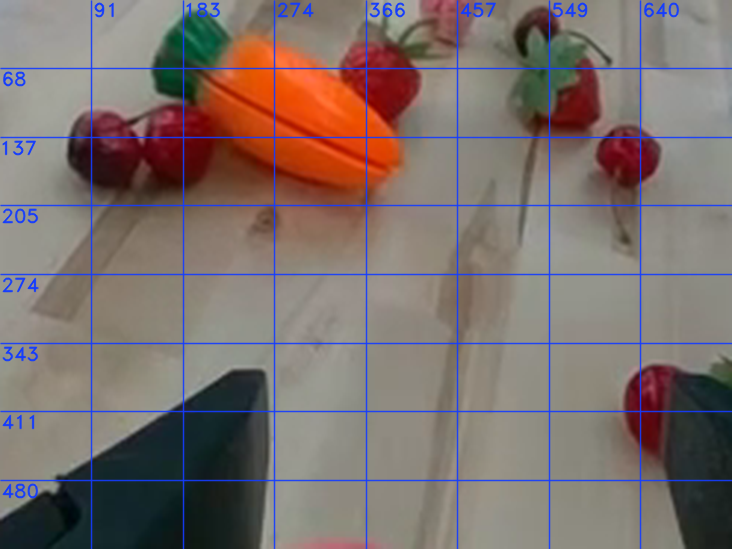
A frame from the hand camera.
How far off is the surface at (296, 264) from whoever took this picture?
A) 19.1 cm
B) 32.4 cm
B) 32.4 cm

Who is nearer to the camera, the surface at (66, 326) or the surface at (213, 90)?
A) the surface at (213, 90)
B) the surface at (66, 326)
B) the surface at (66, 326)

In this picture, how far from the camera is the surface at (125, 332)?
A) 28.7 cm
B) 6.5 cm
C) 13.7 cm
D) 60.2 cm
A) 28.7 cm

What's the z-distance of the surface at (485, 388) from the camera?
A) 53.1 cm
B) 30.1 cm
B) 30.1 cm

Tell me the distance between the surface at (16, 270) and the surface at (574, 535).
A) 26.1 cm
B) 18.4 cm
B) 18.4 cm

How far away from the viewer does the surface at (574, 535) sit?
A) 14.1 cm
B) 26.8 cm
B) 26.8 cm

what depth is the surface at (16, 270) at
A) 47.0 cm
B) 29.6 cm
B) 29.6 cm

